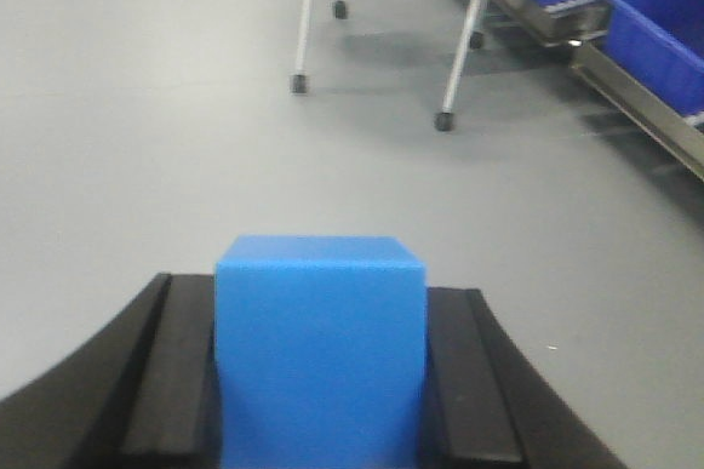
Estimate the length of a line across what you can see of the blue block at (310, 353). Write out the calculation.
Physical size: about 4.1 cm
Endpoints: (216, 353), (424, 353)
Size in the image = 424 - 216 = 208 px
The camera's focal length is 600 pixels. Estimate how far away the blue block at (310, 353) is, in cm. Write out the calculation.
Distance from the camera = focal length * physical size / size in the image = 600 * 4.1 / 208 = 11.8 cm
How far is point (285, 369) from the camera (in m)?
0.128
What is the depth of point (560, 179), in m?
1.620
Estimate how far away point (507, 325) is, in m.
1.274
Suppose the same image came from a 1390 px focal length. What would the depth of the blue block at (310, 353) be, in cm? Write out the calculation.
Distance from the camera = focal length * physical size / size in the image = 1390 * 4.1 / 208 = 27.4 cm
